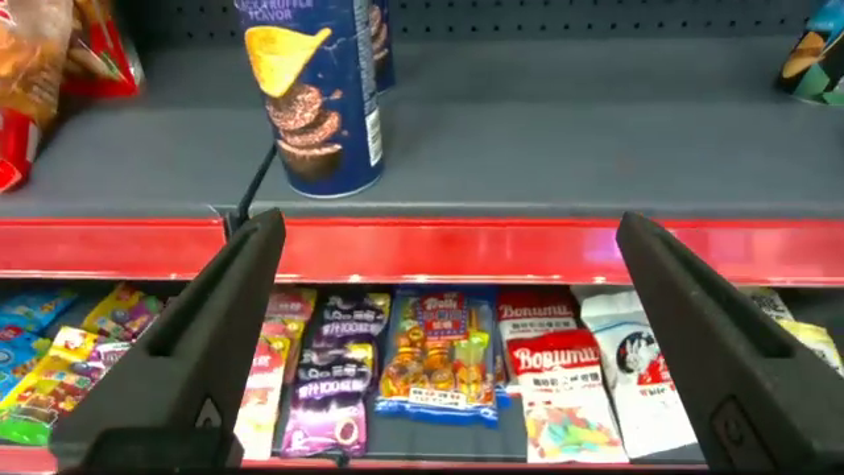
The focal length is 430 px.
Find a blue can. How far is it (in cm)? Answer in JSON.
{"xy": [306, 34], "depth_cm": 21.1}
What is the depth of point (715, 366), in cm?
8.4
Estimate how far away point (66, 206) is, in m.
0.278
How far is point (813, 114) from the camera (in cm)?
32.9
